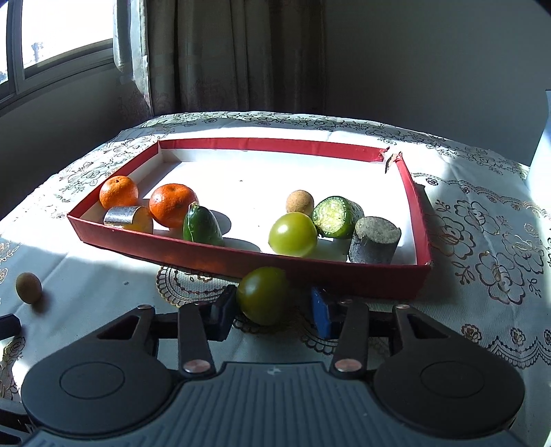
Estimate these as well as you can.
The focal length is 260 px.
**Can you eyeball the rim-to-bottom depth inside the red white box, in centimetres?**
3.3 cm

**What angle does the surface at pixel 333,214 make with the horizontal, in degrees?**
40°

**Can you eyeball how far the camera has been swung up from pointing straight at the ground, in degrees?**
52°

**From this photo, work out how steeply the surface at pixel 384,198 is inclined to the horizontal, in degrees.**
5°

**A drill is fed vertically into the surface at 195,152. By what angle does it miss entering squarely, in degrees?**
66°

